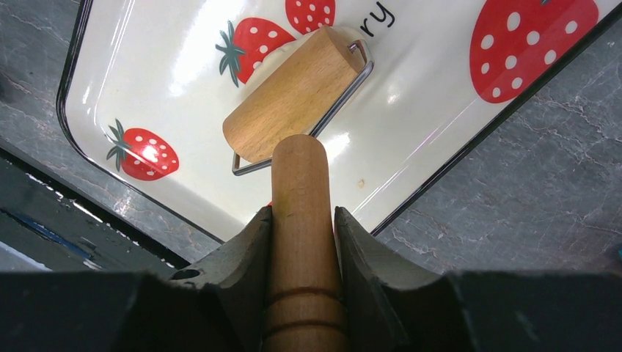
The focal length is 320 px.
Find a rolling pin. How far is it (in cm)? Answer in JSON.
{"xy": [288, 103], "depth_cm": 18.8}
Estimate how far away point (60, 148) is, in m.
0.284
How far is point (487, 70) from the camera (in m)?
0.203
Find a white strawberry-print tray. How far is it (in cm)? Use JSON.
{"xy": [163, 64], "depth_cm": 23.1}
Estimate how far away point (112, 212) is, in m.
0.314
